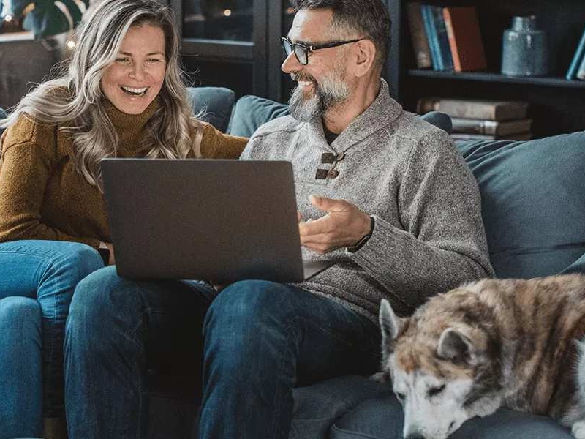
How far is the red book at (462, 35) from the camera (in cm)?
396.4
